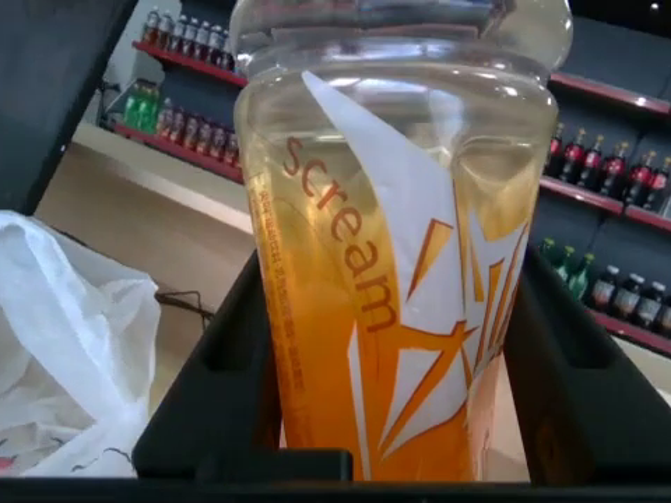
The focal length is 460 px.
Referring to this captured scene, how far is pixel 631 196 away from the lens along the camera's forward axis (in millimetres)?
1534

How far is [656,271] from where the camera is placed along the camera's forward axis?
163.7 centimetres

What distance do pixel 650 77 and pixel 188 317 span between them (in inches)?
74.55

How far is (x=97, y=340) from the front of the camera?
0.288 meters

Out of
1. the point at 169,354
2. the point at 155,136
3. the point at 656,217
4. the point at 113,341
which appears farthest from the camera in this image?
the point at 155,136

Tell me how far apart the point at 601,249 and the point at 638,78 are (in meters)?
0.660

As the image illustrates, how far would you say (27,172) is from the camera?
0.380 m

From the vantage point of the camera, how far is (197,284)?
55.5 centimetres

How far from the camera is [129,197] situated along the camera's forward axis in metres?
0.571

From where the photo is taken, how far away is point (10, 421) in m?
0.316

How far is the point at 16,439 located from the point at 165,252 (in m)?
0.288

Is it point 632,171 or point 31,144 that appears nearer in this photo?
point 31,144

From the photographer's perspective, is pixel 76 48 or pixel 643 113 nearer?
pixel 76 48

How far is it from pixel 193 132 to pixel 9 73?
167.0 centimetres

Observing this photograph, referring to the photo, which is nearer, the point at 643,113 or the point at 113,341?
the point at 113,341

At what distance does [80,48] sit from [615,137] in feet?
5.886

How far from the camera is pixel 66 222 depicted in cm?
61.8

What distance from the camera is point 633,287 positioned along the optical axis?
1559 millimetres

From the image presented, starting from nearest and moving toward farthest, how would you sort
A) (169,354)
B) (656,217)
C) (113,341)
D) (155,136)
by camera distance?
(113,341) < (169,354) < (656,217) < (155,136)

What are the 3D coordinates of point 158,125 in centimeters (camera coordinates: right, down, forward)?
(-75.5, -54.2, 199.7)

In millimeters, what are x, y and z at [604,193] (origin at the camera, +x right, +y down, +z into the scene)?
(956, -205, 1565)

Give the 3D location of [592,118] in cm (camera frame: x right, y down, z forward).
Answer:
(96.9, -50.4, 166.6)

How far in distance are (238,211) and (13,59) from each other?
0.211 meters
